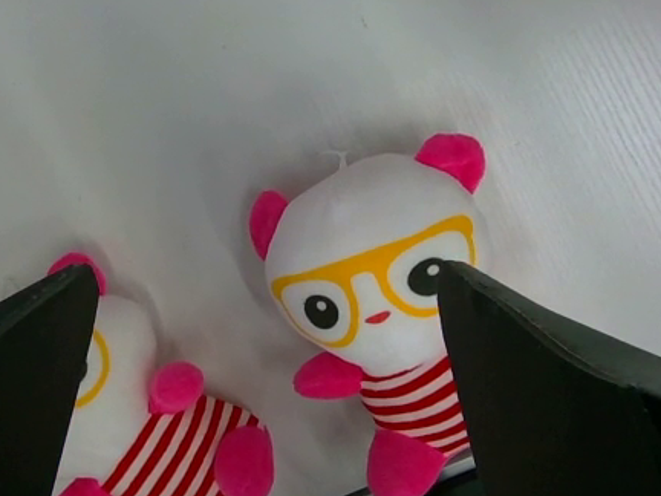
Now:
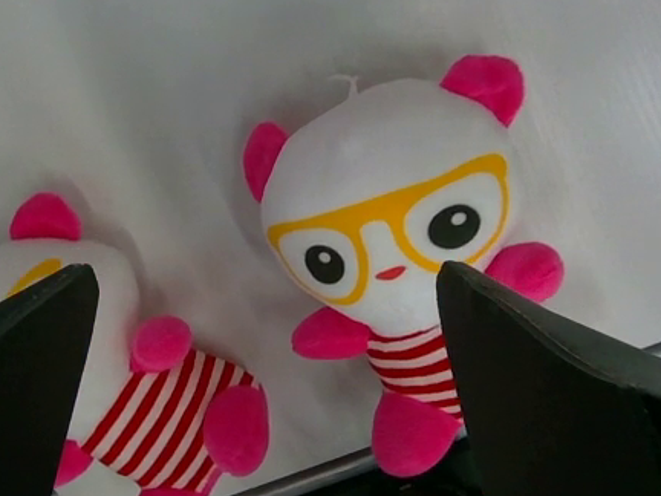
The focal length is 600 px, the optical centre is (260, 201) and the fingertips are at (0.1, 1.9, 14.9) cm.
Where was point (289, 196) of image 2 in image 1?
[290, 253]
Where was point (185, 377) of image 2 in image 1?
[198, 418]
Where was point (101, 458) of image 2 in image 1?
out of view
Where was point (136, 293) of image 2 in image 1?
[154, 343]
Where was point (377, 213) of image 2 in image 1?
[365, 265]
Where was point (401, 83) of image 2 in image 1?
[383, 157]
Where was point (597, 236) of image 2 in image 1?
[556, 286]
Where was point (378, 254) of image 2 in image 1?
[367, 301]
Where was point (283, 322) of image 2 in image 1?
[285, 368]
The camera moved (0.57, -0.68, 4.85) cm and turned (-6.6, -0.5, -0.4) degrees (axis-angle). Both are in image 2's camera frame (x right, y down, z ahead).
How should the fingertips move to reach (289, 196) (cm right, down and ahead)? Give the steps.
In image 1: (290, 253)
Lens distortion: small
Corrected for the turn = (290, 253) rotated by (6.6, 0.5, 0.4) degrees = (295, 184)
Shift in y = 184 - 196 = -12 px
Pixels from centre = 184 - 201 = -17 px
Depth = (focal length * move down - pixels from centre * move ahead) / shift = (600 * (-0.68) - (-17) * 4.85) / (-12) = (-408 - (-82.45)) / (-12) = -325.55 / (-12) = 27.1 cm
Right of the camera = (x - centre x) * depth / focal length = (289 - 260) * 27.1 / 600 = 1.3 cm
Down from the camera = (y - centre y) * depth / focal length = (196 - 201) * 27.1 / 600 = -0.2 cm
From the fingertips = (right, down, depth) - fingertips = (1.3, -0.2, 27.1) - (0.1, 1.9, 14.9) = (1.2, -2.1, 12.2) cm
Between the fingers? no
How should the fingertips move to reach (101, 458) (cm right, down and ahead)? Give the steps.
In image 1: out of view, so can't triangulate
Estimated depth: about 32.7 cm
Right of the camera = (x - centre x) * depth / focal length = (101 - 260) * 32.7 / 600 = -8.7 cm
Down from the camera = (y - centre y) * depth / focal length = (458 - 201) * 32.7 / 600 = 14.0 cm
From the fingertips = (right, down, depth) - fingertips = (-8.7, 14.0, 32.7) - (0.1, 1.9, 14.9) = (-8.8, 12.1, 17.8) cm
Between the fingers? no
